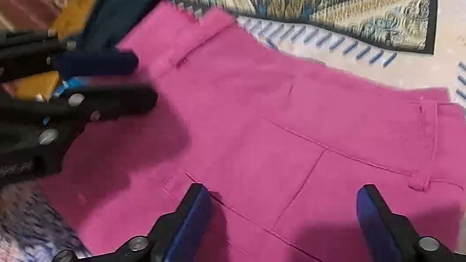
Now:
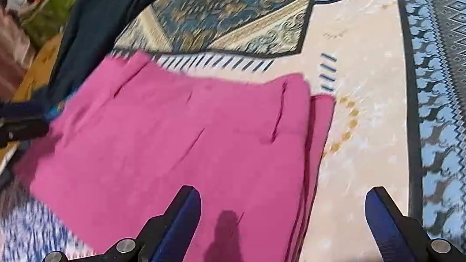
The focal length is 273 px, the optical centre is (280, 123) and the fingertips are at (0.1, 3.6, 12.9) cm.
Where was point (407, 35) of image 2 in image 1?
out of view
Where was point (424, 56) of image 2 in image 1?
out of view
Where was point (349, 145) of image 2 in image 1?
out of view
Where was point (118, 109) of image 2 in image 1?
[186, 90]
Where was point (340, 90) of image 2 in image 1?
out of view
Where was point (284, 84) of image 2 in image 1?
[437, 106]
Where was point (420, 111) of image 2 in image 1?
out of view
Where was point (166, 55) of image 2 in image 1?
[246, 16]
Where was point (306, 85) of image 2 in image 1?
[460, 112]
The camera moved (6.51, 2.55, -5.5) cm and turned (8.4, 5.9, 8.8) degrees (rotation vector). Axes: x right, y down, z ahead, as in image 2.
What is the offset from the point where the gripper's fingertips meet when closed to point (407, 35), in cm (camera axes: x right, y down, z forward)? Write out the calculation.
Same point in image 1: out of view, so can't triangulate
Depth by eye ~ 20.5 cm
Right of the camera ~ 10.7 cm
Down from the camera ~ -7.5 cm
Offset = (right, down, depth) - fingertips = (10.7, -7.5, 20.5) - (0.1, 3.6, 12.9) = (10.6, -11.1, 7.6) cm
Would the fingertips close on that exact spot? no
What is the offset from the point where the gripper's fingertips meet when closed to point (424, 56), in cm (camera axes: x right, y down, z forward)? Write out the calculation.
Same point in image 1: out of view, so can't triangulate
Depth by eye ~ 18.7 cm
Right of the camera ~ 11.2 cm
Down from the camera ~ -5.2 cm
Offset = (right, down, depth) - fingertips = (11.2, -5.2, 18.7) - (0.1, 3.6, 12.9) = (11.1, -8.8, 5.8) cm
Would the fingertips close on that exact spot? no
